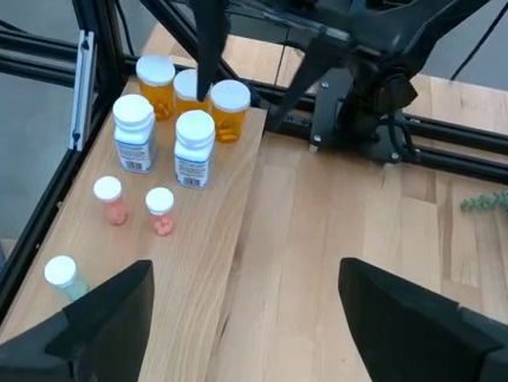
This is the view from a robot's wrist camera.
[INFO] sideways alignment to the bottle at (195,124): 1.2 in left
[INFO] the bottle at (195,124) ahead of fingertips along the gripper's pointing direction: 11.4 in
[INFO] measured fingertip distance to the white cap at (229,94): 14.1 in
